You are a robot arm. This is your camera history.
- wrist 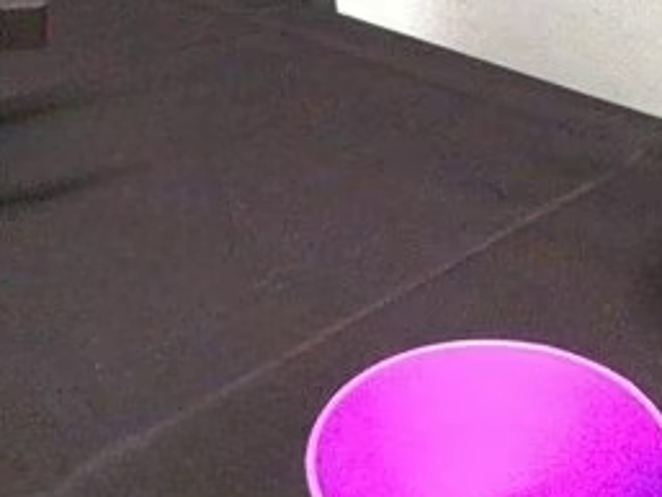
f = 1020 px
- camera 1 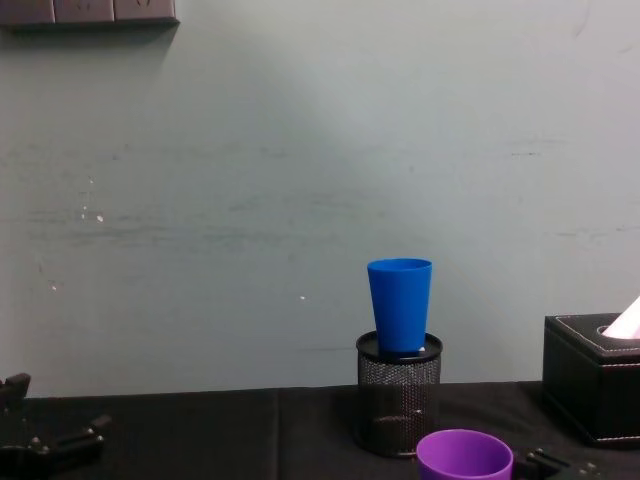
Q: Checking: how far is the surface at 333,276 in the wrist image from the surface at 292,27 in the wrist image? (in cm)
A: Roughly 29.3cm.
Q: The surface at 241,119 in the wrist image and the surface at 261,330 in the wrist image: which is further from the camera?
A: The surface at 241,119 in the wrist image.
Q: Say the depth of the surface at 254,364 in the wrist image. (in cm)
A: Roughly 33.0cm.
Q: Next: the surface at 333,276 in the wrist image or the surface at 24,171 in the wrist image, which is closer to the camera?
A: The surface at 333,276 in the wrist image.
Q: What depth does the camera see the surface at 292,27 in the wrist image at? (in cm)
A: Roughly 62.8cm.
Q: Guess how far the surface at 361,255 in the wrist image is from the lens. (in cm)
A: Roughly 38.9cm.
